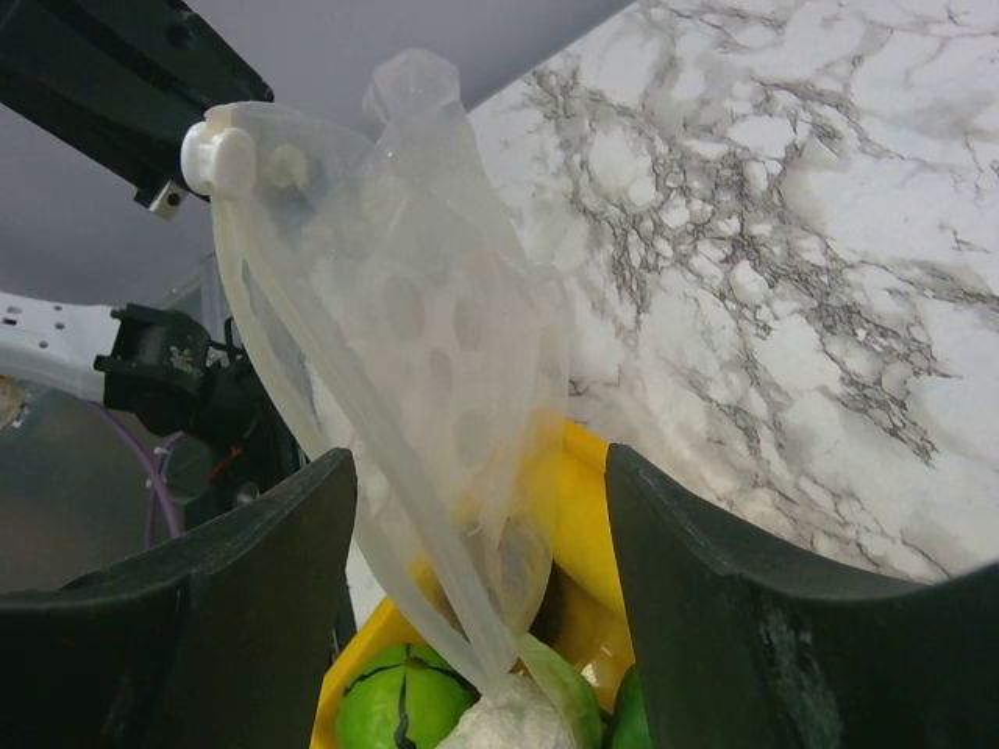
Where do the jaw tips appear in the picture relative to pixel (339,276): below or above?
The jaw tips appear below pixel (339,276) in the picture.

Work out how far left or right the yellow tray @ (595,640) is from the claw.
Roughly 6.1 centimeters to the right for the yellow tray @ (595,640).

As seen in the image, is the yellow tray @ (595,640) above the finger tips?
No.

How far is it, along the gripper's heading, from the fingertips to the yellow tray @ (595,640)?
That'd be 3.3 centimeters.

